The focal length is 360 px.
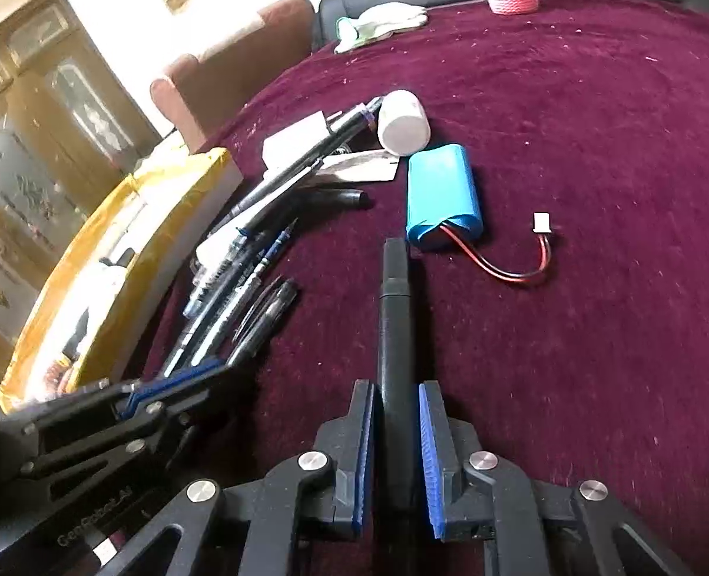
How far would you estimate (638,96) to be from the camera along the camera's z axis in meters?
0.183

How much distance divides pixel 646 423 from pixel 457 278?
99mm

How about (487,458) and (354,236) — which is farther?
(354,236)

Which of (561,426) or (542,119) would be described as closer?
(561,426)

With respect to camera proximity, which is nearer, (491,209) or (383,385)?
(383,385)

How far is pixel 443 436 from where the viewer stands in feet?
0.286

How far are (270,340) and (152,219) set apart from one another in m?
0.275

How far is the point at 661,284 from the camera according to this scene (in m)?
0.108

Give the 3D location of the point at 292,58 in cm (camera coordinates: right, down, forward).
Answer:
(-32.8, -112.0, 150.6)

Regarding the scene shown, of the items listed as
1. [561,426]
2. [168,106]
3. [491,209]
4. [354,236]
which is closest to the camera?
[561,426]

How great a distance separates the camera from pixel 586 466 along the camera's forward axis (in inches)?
3.45

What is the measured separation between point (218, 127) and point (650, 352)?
155.0cm

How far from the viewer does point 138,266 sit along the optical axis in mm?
223

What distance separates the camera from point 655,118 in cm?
16.3

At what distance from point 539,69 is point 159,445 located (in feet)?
1.226

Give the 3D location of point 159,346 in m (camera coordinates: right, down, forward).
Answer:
(-0.129, 0.036, 0.212)

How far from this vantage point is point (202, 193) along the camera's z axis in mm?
275

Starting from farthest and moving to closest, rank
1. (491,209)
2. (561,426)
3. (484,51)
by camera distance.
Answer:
(484,51) > (491,209) > (561,426)

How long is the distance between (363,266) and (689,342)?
0.154 metres

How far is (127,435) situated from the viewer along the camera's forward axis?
0.105 meters

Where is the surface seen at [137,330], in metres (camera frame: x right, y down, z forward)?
(-0.154, 0.027, 0.223)

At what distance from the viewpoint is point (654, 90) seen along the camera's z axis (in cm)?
18.0

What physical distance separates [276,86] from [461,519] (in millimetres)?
602
